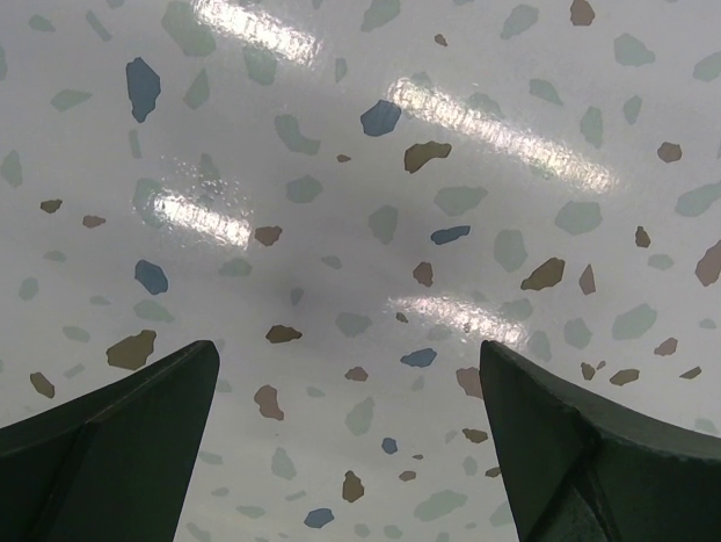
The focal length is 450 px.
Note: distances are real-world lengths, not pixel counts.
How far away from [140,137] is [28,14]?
5.2 cm

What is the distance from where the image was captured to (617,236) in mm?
187

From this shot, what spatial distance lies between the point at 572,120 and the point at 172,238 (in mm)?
166

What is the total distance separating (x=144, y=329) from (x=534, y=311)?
6.73 inches

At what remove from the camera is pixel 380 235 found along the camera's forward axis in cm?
18.6

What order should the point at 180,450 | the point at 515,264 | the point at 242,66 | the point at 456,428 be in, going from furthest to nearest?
the point at 456,428, the point at 515,264, the point at 242,66, the point at 180,450

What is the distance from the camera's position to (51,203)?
181 mm

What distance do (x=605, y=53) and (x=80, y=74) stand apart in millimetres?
194

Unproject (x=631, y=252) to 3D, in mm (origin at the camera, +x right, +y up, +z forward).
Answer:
(116, 8, 190)

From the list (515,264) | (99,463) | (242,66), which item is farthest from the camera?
(515,264)

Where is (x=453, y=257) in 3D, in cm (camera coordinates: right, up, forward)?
(3.9, 0.6, 18.9)

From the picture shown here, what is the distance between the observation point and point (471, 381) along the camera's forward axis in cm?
20.7

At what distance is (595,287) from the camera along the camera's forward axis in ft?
0.637

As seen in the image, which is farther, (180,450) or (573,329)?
(573,329)

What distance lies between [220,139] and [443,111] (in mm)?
86

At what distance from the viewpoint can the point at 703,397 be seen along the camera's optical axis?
21.2 centimetres

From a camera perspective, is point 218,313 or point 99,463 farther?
point 218,313

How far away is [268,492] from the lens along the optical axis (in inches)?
8.85

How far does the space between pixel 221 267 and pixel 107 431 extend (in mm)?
109

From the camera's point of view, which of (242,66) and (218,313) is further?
(218,313)

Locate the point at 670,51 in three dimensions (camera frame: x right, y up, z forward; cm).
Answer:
(11.7, 8.2, 16.6)

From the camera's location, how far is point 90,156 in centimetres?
17.5

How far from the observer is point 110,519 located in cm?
8.7
